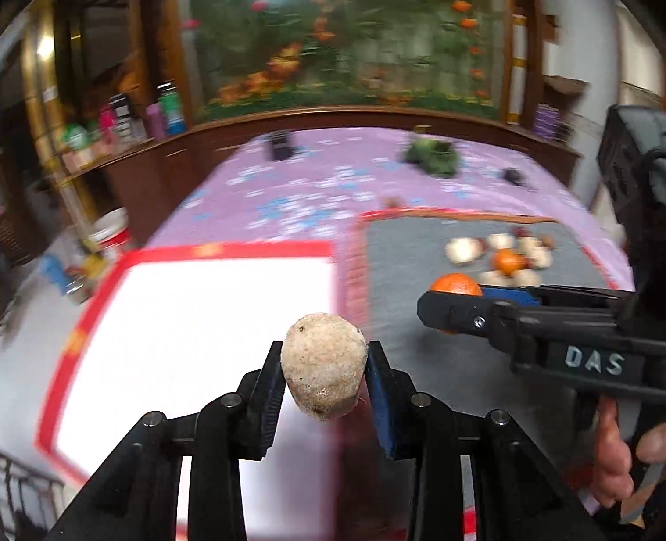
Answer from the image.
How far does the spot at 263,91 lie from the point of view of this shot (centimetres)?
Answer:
116.0 centimetres.
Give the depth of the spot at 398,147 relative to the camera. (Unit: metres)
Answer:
0.617 metres.
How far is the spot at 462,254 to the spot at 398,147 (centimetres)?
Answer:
44.6 centimetres.
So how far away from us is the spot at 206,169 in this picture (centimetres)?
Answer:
138.1 centimetres.
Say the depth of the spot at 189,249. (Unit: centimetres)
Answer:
27.4 centimetres.
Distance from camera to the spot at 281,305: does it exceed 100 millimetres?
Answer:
Yes.
